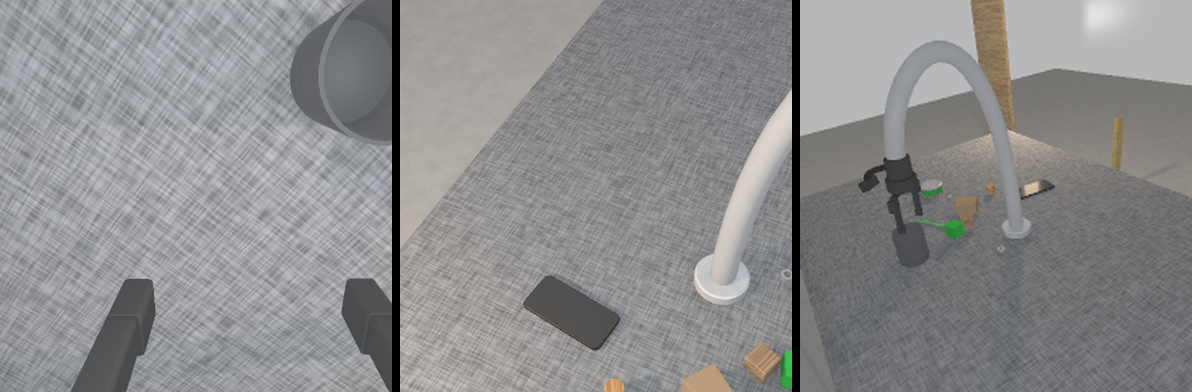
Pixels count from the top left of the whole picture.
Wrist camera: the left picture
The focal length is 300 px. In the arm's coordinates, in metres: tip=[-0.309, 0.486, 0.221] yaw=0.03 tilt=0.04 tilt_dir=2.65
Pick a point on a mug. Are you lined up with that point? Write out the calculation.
Mug: pixel (391, 61)
Where the gripper would land: (240, 168)
Gap right in the image ≈ 0.124 m
Gap up in the image ≈ 0.094 m
Image right, in the arm's axes = (cos(yaw), sin(yaw)) = (cos(0.03), sin(0.03)) = (1.000, 0.030)
Image up, in the arm's axes = (-sin(yaw), cos(yaw)) = (-0.030, 1.000)
Move = gap right · image right + gap up · image up = 0.124 · (1.000, 0.030) + 0.094 · (-0.030, 1.000) = (0.121, 0.098) m
Goal = tip + move = (-0.309, 0.486) + (0.121, 0.098) = (-0.188, 0.584) m
Length of the move = √(0.121² + 0.098²) = 0.156 m
Lined up (within 0.02 m)? 0.156 ≥ 0.02, so no
